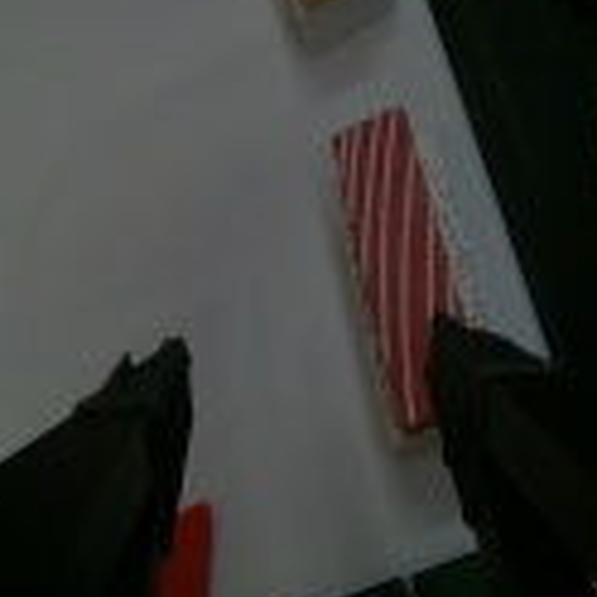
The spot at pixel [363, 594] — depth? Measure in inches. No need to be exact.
8 inches.
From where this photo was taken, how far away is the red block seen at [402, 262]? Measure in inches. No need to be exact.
9 inches.
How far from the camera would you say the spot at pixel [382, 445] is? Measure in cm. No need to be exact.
24 centimeters.
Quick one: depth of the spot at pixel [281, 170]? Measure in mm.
273 millimeters.
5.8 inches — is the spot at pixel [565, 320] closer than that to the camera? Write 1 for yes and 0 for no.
0
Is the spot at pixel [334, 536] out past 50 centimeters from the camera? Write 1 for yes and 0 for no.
0
